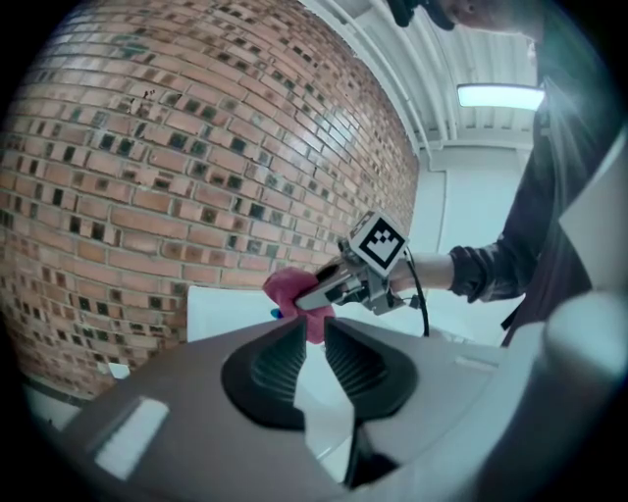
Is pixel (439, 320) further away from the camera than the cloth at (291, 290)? Yes
